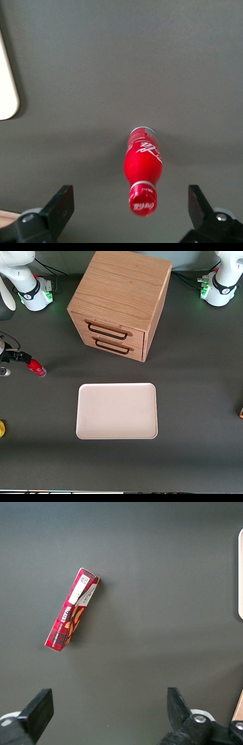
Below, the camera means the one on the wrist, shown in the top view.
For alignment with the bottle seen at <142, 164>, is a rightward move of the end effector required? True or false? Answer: True.
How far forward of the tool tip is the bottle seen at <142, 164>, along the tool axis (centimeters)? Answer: About 5.9 centimeters.
